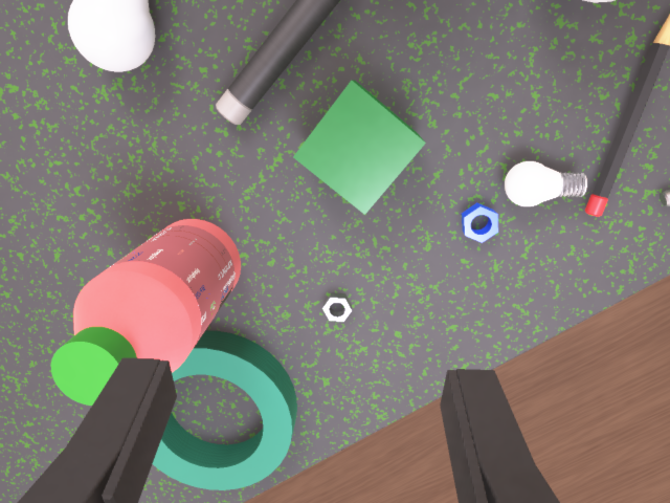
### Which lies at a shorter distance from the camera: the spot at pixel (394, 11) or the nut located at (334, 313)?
The spot at pixel (394, 11).

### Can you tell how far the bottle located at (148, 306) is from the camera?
0.222 m.

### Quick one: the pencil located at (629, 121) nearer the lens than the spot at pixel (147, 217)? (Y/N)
Y.

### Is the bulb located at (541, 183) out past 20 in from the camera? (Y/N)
N.

